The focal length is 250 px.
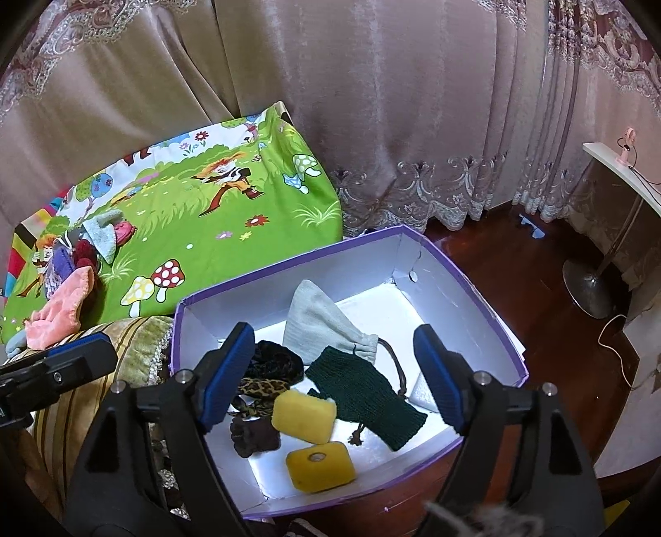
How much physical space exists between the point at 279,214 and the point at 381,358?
24.8 centimetres

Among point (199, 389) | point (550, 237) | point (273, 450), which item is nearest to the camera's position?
point (199, 389)

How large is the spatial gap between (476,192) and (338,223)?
0.963 metres

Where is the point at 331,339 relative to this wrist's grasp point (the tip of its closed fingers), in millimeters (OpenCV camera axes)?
(-4, 63, 167)

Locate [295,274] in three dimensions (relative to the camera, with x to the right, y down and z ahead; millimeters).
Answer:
(-47, 21, 304)

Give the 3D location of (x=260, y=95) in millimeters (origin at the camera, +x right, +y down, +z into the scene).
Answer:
(-217, -474, 617)

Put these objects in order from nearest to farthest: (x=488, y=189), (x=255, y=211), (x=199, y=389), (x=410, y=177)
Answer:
1. (x=199, y=389)
2. (x=255, y=211)
3. (x=410, y=177)
4. (x=488, y=189)

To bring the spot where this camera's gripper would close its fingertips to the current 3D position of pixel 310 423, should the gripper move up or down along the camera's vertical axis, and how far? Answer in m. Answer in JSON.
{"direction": "down", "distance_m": 0.140}

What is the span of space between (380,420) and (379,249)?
0.708 feet

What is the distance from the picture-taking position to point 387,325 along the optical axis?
13.65 inches

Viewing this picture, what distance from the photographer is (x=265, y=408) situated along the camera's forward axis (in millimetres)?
261

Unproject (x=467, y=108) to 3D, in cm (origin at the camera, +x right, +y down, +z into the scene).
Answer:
(45.7, -51.0, 67.3)

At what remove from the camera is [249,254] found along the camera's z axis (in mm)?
310

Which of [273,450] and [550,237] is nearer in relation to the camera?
[273,450]

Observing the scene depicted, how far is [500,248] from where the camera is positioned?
113.0 centimetres

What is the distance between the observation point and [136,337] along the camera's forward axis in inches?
7.82

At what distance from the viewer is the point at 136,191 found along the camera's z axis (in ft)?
1.696

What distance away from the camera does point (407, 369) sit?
0.297 meters

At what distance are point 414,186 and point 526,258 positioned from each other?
809mm

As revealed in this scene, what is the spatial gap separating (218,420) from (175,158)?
78.2cm

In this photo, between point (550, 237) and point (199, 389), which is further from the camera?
point (550, 237)

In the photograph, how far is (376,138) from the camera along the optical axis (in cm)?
74.5

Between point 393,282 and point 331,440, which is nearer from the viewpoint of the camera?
point 331,440

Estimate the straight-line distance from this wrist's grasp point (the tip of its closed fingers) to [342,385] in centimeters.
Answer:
18.3

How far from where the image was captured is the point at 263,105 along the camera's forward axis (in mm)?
650

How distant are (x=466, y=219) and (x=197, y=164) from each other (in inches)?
50.98

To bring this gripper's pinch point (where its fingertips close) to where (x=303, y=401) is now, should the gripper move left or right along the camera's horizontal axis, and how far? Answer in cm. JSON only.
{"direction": "left", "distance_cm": 3.3}
